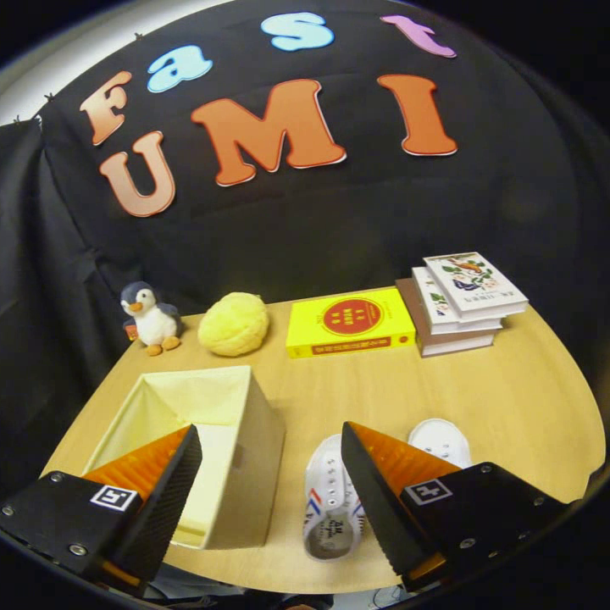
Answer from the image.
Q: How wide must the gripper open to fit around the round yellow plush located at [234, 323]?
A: About 14.3 cm.
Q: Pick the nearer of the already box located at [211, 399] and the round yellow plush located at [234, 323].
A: The already box.
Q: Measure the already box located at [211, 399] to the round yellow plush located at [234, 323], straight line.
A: About 22.9 cm.
